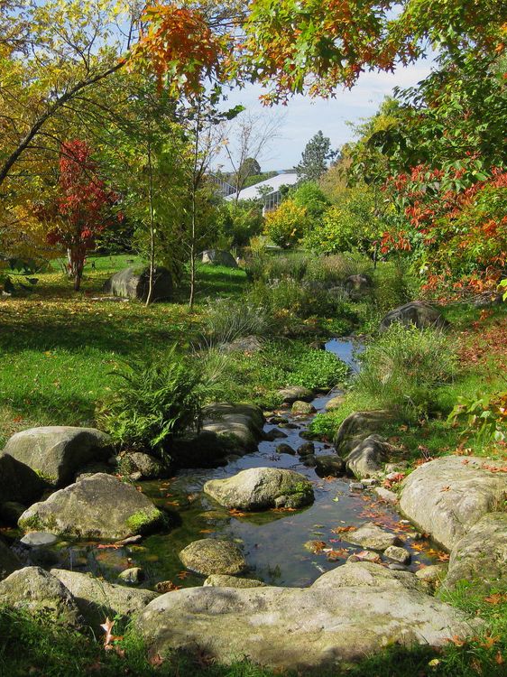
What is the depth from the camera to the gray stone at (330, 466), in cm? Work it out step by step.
Opposite edges: (314, 466), (345, 466)
Physical size across the line of sight: about 38.0 cm
Size in pixels = 345 - 314 = 31 px
Focal length: about 690 px
Depth = focal length * physical size / size in pixels = 690 * 38.0 / 31 = 845.8 cm
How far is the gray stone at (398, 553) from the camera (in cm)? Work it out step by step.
Opposite edges: (383, 551), (411, 558)
Physical size across the line of sight: about 25.2 cm
Size in pixels = sqrt((411 - 383)^2 + (558 - 551)^2) = 29 px
Depth = focal length * physical size / size in pixels = 690 * 25.2 / 29 = 599.6 cm
